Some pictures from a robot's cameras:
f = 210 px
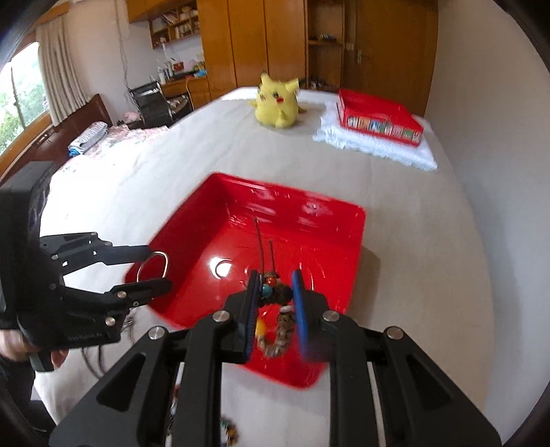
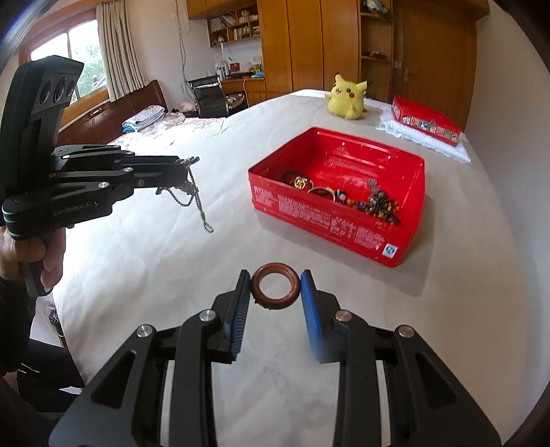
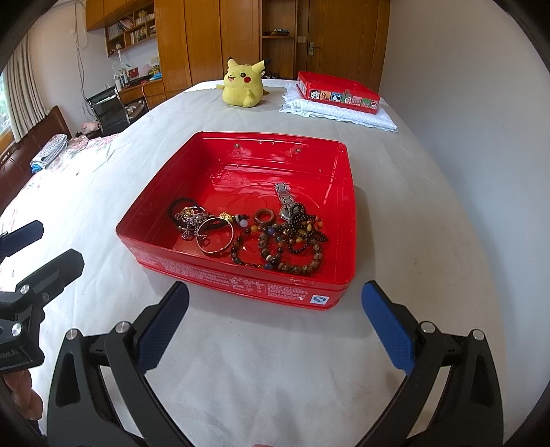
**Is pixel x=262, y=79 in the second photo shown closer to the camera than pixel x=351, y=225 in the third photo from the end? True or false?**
false

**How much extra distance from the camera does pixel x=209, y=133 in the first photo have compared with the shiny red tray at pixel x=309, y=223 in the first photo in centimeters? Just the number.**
25.3

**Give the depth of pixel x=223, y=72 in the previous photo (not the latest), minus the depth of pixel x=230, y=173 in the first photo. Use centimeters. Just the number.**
214.4

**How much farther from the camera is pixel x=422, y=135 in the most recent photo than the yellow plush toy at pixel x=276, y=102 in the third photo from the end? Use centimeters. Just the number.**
69.9

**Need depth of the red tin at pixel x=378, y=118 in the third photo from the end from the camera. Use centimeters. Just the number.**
45.7

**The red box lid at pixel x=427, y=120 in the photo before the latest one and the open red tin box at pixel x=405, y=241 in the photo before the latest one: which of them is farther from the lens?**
red box lid

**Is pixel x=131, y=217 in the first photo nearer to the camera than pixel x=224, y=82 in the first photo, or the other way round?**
pixel x=131, y=217 in the first photo

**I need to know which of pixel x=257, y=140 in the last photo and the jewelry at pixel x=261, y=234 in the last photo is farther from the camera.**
pixel x=257, y=140 in the last photo

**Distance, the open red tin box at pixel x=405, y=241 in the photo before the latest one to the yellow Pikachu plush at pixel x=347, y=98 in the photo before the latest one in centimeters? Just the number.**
57.6

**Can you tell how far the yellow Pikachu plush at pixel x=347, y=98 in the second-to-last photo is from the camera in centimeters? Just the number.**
57.3

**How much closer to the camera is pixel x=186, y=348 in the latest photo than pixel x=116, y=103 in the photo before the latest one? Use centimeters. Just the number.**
139.6

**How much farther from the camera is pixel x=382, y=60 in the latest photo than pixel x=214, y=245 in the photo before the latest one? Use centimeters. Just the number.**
137.9

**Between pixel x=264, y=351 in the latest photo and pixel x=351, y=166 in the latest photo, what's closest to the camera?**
pixel x=264, y=351 in the latest photo

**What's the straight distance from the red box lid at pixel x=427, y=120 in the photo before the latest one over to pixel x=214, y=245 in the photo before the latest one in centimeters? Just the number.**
72.3

